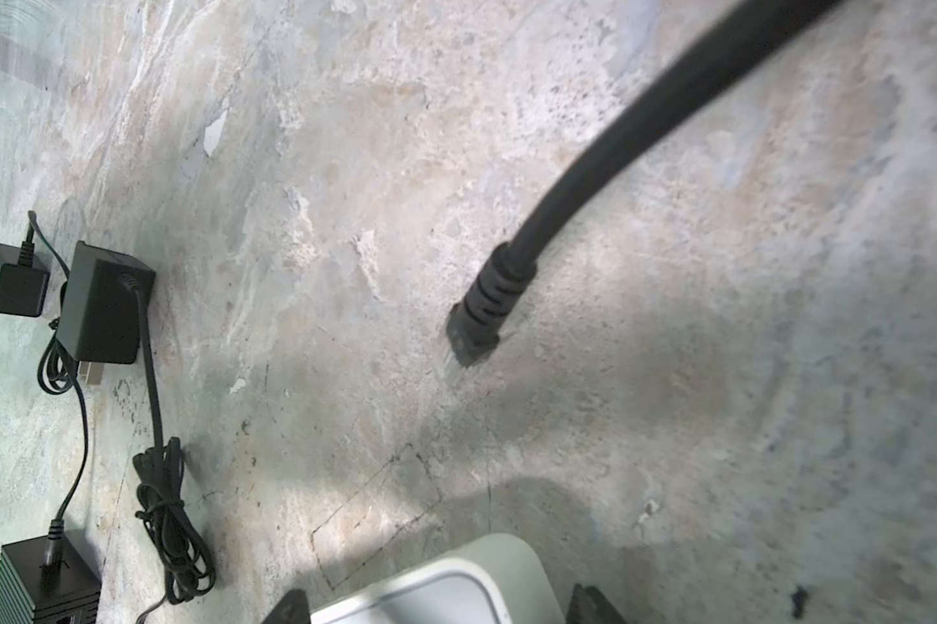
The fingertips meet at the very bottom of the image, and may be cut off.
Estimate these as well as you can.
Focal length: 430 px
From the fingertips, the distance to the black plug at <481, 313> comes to 6.1 cm.
